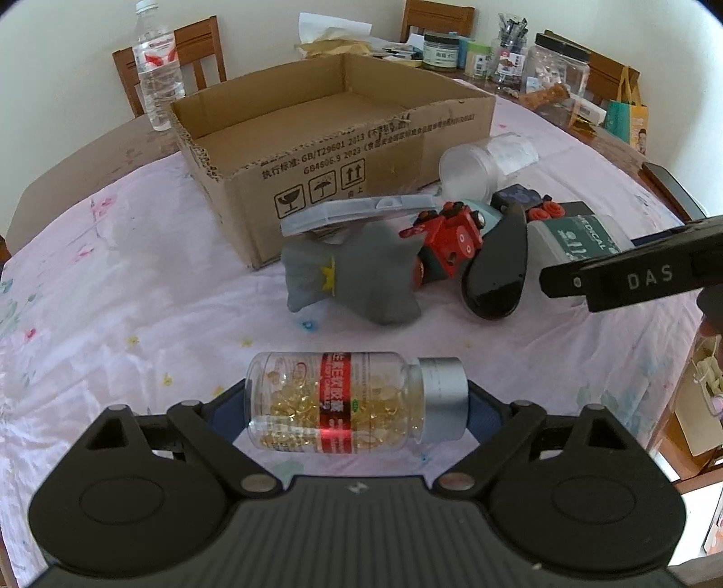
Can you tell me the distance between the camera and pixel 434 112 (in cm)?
21.7

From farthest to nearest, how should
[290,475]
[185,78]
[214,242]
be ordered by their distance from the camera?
[185,78]
[214,242]
[290,475]

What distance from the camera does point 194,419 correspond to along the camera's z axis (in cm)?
8.2

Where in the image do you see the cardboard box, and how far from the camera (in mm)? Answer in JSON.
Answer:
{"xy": [343, 149], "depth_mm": 196}

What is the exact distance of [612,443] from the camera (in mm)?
66

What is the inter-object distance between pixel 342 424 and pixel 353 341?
0.252 ft

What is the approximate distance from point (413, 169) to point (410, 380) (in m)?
0.18

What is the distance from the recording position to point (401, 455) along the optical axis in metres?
0.15

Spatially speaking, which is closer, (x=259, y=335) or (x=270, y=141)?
(x=259, y=335)

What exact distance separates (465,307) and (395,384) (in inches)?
3.88

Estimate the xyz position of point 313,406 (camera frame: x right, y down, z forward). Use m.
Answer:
(-0.016, 0.038, 0.120)

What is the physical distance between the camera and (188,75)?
890mm

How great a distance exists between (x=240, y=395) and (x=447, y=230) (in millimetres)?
141

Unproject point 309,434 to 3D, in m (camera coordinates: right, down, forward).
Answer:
(-0.018, 0.048, 0.118)

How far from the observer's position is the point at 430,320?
0.20m

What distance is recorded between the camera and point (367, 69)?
361 millimetres

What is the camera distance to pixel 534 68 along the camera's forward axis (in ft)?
1.27

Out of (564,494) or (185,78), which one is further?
(185,78)
